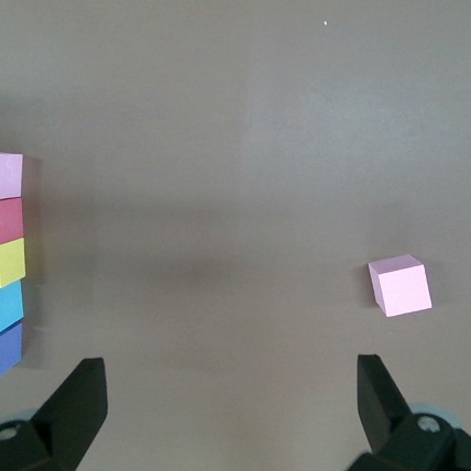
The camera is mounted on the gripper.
[request] Where's the pink block at column 401, row 286 relative to the claw, left or right?
[reply] Should be right.
[request] How far must the end effector move forward until its tips are level with the pink block at column 401, row 286? No need to be exact.
[reply] I'd say 383 mm.
